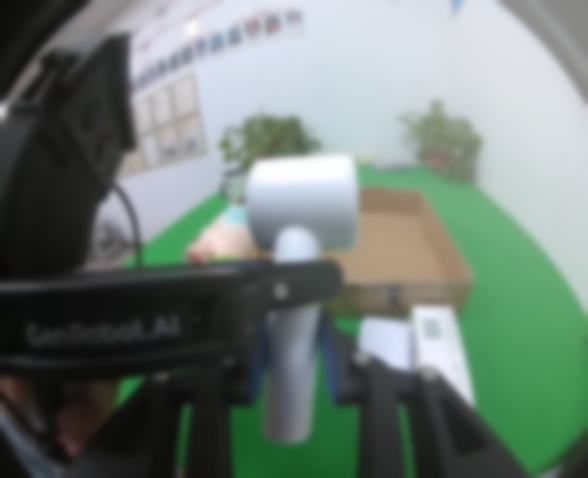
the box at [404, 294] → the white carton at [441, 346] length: 8 cm.
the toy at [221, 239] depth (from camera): 35 cm.
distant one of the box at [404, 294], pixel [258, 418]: The box at [404, 294].
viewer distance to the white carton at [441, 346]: 21 cm.
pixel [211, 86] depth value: 118 cm.
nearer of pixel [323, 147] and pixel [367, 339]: Pixel [367, 339].
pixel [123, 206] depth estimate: 206 cm.
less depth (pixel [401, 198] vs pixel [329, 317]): Pixel [329, 317].
